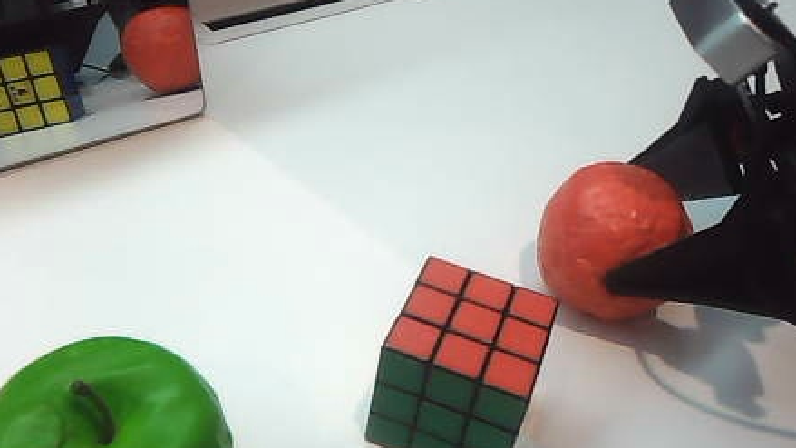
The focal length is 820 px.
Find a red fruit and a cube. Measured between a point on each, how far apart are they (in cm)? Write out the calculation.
Red fruit: at (613, 213), depth ~ 37.4 cm
Cube: at (461, 358), depth ~ 30.0 cm
Offset in the image plane ~ 9.0 cm
Depth offset = 37.4 - 30.0 = 7.4 cm
Distance = sqrt(offset in the image plane**2 + depth offset**2) = sqrt(9.0**2 + 7.4**2) = 11.7 cm
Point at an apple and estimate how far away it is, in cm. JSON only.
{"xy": [109, 412], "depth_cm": 25.0}
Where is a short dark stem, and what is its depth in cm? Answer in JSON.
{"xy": [82, 389], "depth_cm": 24.3}
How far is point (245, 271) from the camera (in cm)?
39.9
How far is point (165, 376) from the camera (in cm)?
26.1
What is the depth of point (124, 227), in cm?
40.9
